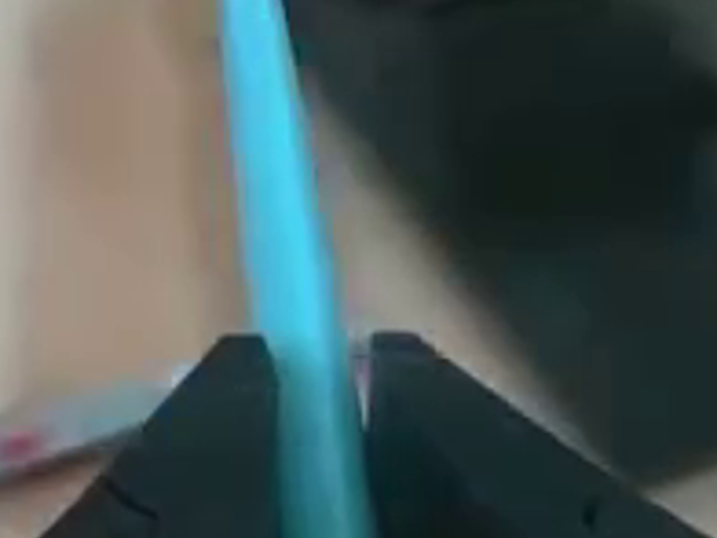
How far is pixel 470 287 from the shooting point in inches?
10.75

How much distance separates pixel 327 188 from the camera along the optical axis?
0.985 ft

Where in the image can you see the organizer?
(678, 258)

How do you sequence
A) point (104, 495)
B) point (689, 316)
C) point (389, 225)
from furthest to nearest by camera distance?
point (389, 225)
point (689, 316)
point (104, 495)

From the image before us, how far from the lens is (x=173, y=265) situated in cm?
27.8

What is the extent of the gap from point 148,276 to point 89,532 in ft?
0.694

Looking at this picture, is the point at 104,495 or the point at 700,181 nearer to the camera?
the point at 104,495

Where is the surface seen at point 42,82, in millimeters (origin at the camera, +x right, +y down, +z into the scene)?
(-94, -55, 338)

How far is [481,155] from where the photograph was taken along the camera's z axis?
0.978 ft

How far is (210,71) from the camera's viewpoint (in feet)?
1.123

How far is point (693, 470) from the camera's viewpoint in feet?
0.774

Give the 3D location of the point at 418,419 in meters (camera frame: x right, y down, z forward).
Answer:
(0.004, 0.011, 0.088)

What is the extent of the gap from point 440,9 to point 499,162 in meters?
0.049

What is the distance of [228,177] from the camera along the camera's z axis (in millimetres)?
304

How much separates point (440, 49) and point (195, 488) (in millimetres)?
212

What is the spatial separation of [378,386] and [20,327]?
183 mm

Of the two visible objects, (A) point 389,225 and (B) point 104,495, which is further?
(A) point 389,225

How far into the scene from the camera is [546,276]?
0.274 metres
